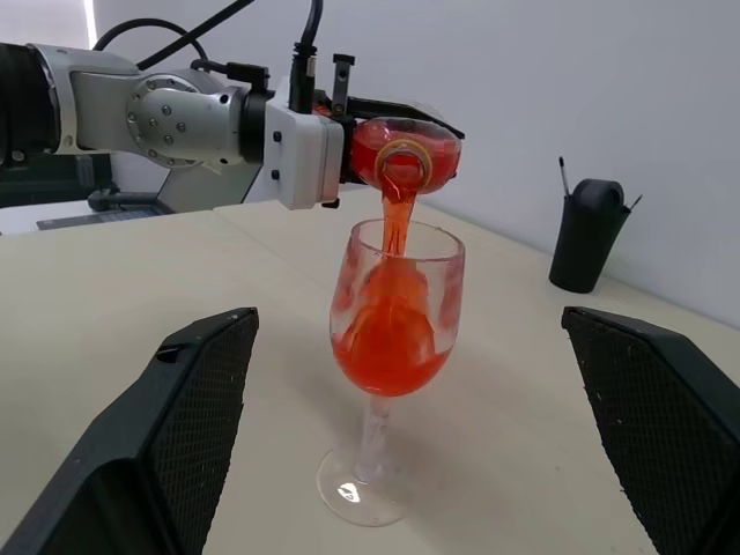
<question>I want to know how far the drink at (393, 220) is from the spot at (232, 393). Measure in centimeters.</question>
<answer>17.6 cm.</answer>
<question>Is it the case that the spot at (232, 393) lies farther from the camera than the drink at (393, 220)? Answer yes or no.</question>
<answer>No.</answer>
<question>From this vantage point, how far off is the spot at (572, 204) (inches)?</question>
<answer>24.1 in.</answer>
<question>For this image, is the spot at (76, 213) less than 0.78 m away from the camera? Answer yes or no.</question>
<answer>No.</answer>
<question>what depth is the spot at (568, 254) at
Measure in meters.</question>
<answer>0.628 m.</answer>
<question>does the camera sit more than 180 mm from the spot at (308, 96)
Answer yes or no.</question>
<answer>Yes.</answer>
